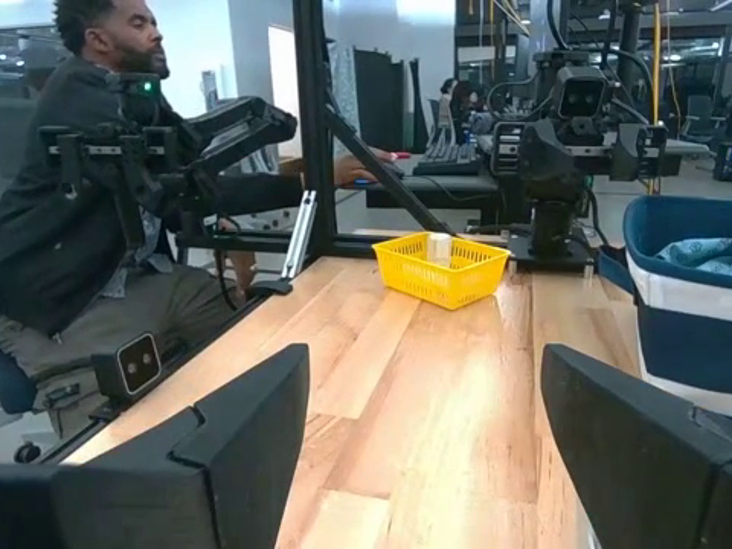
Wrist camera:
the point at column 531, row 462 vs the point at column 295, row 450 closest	the point at column 295, row 450
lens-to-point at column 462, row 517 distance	307 millimeters
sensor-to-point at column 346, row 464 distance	355 millimeters
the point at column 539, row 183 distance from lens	685 millimeters
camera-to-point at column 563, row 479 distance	332 millimeters
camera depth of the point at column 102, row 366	431 millimeters
